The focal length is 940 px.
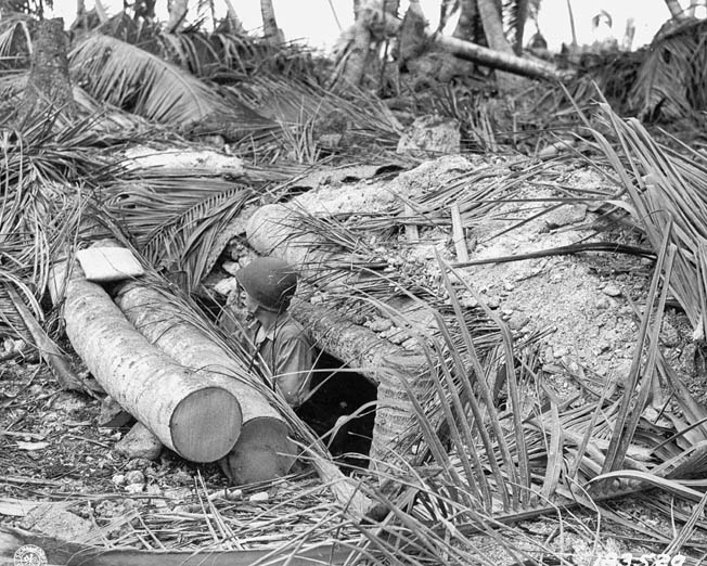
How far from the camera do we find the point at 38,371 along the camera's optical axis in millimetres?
5039

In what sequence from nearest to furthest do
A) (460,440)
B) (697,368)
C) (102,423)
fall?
(460,440) → (697,368) → (102,423)

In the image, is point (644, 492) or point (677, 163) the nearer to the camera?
point (644, 492)

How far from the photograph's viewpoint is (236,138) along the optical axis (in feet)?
26.6

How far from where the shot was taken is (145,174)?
6.59 m

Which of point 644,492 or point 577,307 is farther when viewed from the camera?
point 577,307

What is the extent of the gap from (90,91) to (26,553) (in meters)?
6.83

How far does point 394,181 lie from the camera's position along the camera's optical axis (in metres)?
5.59

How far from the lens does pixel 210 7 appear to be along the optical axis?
11594mm

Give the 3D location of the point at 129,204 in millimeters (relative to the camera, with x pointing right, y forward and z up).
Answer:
(-1467, 6180, 515)

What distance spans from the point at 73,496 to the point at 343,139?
14.6 ft

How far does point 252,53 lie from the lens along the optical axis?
10953 mm

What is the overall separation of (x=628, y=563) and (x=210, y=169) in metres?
4.61

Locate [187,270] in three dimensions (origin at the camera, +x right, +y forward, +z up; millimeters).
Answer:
(-1018, 5773, 76)

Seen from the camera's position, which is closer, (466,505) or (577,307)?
(466,505)

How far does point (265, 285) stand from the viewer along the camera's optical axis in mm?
4570

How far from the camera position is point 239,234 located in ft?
19.5

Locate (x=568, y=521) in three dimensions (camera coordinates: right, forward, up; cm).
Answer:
(67, 294, -74)

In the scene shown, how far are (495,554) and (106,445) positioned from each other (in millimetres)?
2265

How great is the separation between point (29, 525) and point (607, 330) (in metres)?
2.35

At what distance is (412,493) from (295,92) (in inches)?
282

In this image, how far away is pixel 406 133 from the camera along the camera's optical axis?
729 centimetres

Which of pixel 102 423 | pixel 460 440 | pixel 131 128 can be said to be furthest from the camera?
pixel 131 128
